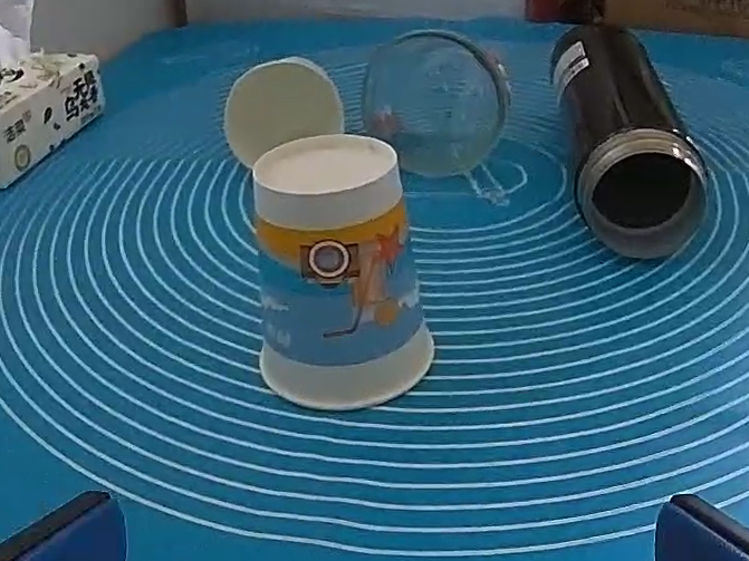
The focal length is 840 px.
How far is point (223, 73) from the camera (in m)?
0.65
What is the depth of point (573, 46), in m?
0.48
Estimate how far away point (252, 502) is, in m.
0.27
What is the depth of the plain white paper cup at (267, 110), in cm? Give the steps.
Physical size ≈ 6.7 cm
Edges: (223, 128), (333, 84)
Apparent size = √((333 − 223)² + (128 − 84)²) = 118 px
Distance from the camera = focal length × physical size / apparent size = 840 × 6.7 / 118 = 47.7 cm
